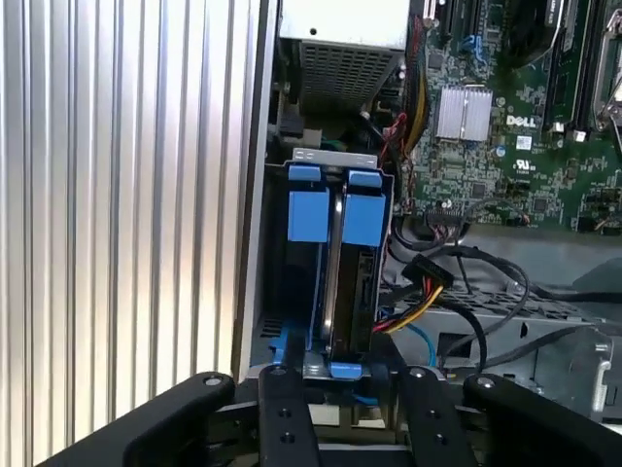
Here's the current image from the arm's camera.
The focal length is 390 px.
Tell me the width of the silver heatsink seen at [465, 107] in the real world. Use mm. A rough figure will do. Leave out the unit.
46
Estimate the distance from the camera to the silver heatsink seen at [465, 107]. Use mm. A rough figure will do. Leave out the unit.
329
